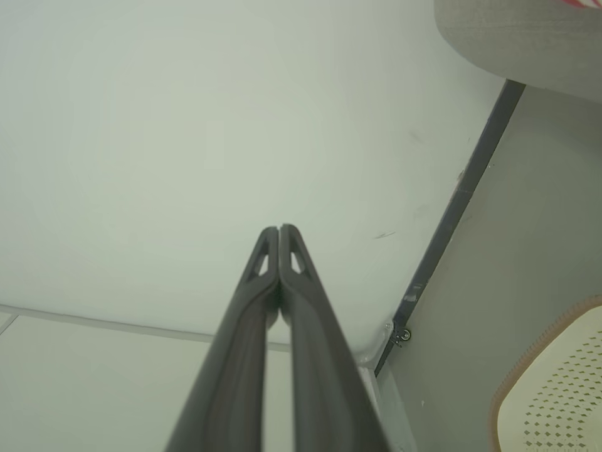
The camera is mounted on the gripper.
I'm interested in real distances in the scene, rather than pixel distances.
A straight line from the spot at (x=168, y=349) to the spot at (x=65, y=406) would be 32.2 cm long.
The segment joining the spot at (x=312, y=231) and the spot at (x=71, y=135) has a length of 65.5 cm.
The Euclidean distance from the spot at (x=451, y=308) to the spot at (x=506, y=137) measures 44.5 cm.
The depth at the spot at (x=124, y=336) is 96.3 cm.
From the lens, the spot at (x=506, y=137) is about 79.0 cm away.
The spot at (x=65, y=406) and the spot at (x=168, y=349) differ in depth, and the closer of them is the spot at (x=65, y=406).
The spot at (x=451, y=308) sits 88.3 cm from the camera.
